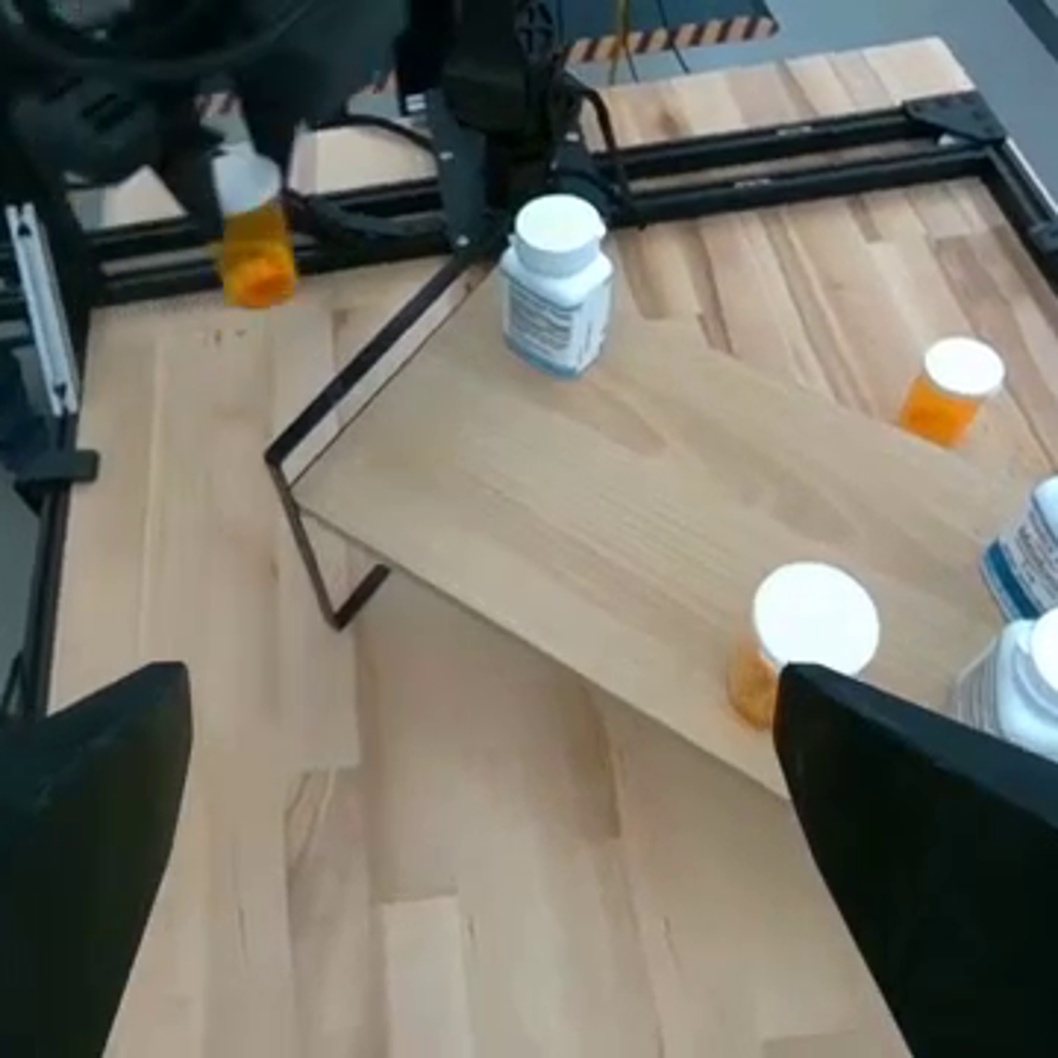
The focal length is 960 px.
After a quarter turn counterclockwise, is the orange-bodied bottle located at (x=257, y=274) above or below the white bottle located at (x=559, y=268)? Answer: below
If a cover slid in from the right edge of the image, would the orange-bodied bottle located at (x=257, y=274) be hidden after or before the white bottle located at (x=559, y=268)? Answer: after
